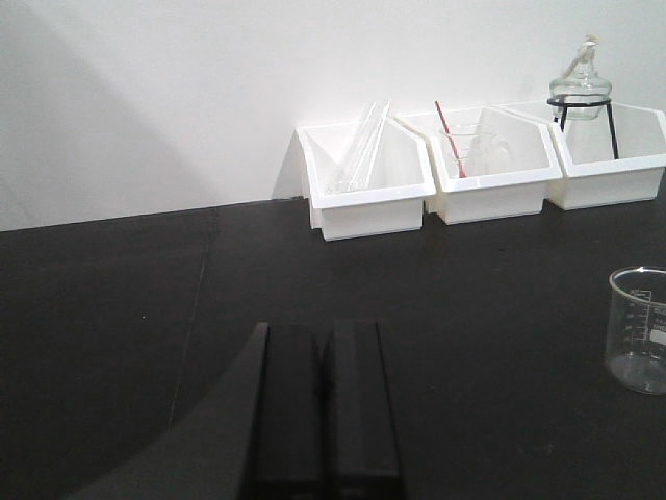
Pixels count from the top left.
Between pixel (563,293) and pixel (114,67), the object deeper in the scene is pixel (114,67).
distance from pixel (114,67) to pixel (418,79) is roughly 0.453 meters
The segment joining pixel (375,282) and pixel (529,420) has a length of 0.222 meters.
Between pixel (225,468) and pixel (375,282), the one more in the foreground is pixel (225,468).
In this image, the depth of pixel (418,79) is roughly 0.805 meters.
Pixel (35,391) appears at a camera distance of 0.410 meters.
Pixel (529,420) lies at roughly 0.343 meters from the camera.
